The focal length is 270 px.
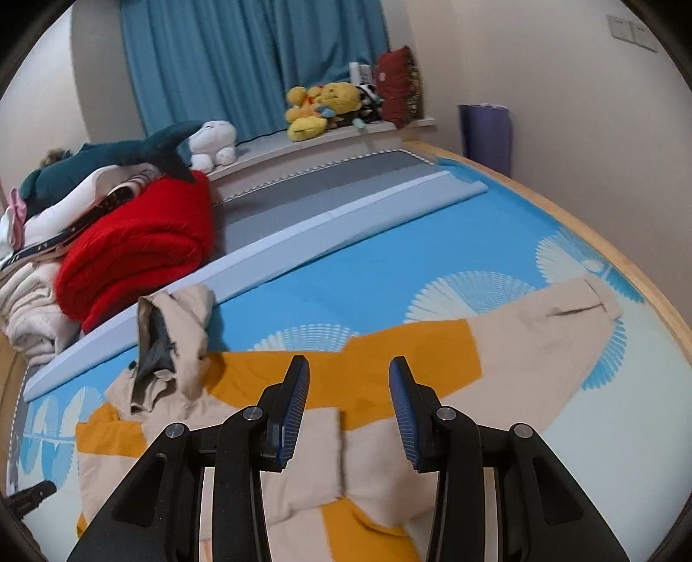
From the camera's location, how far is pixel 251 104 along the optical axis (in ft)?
4.107

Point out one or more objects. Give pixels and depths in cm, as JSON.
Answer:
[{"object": "red blanket", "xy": [138, 255], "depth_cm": 50.7}, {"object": "hood", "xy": [173, 346], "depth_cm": 34.7}, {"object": "jacket", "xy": [311, 467], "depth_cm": 26.2}]

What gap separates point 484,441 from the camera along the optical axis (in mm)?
66

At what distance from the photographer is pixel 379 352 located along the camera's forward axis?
321 millimetres

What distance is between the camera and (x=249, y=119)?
1.307 metres

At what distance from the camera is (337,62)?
1.238 metres

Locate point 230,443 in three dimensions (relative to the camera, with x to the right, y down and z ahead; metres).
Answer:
(-0.034, 0.043, 0.062)

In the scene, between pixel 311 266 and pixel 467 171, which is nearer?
pixel 311 266

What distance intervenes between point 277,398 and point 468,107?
3.639 ft

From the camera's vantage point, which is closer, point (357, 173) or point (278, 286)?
point (278, 286)

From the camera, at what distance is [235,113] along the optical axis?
1.253 m

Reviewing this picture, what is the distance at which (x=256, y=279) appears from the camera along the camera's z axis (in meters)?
0.537

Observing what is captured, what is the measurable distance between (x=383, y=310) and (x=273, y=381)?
205 mm

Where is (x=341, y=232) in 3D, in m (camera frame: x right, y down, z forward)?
(-0.014, -0.134, 0.595)

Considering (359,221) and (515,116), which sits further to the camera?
(515,116)

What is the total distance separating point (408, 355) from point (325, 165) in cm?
94.3

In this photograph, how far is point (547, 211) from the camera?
0.486 meters

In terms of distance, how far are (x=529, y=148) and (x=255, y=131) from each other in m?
1.485
